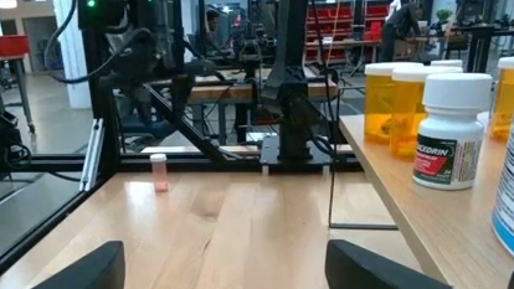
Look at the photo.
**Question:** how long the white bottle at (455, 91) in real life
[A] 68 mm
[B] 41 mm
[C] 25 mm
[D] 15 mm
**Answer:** A

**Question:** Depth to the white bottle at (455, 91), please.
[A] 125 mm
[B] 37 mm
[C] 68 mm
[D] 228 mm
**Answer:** D

